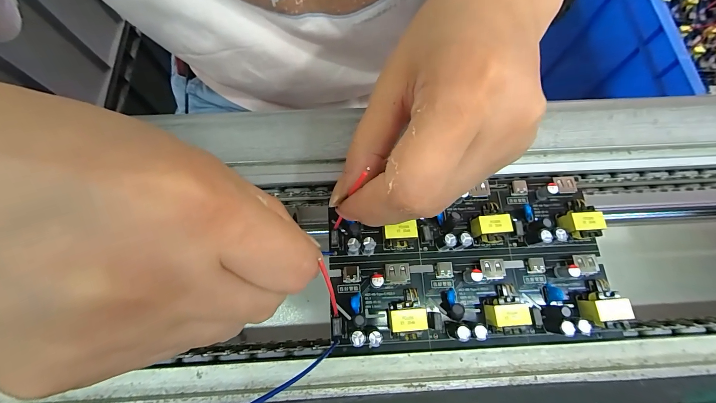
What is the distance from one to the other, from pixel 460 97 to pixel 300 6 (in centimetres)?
16.6

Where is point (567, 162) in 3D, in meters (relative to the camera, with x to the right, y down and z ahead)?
(0.129, -0.024, 0.187)

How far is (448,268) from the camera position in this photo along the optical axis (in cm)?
16.8

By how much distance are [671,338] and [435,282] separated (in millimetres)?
127

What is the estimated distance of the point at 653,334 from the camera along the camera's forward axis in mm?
165

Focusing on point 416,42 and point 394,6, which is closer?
point 416,42

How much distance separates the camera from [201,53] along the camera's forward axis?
0.729ft

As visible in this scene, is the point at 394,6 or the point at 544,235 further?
the point at 394,6

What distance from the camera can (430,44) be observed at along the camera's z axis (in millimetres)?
104

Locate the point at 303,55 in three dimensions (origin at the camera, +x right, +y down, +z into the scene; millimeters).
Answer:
(-43, -115, 239)

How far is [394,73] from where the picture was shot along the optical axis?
0.129m

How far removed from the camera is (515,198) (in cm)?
18.4

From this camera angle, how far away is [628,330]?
0.544 ft

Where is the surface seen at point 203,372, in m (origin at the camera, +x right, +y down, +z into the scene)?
(-0.075, 0.083, 0.148)

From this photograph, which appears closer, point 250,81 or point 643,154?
point 643,154

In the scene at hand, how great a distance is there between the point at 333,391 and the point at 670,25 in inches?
25.24

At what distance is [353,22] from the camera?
0.210m

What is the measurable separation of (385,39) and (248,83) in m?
0.117

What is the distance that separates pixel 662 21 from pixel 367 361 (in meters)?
0.628

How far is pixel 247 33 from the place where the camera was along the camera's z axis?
21.7cm

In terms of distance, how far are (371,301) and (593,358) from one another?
0.378ft

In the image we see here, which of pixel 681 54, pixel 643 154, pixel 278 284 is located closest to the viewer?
pixel 278 284

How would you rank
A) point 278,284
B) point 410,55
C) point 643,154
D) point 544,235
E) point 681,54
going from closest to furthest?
1. point 278,284
2. point 410,55
3. point 544,235
4. point 643,154
5. point 681,54
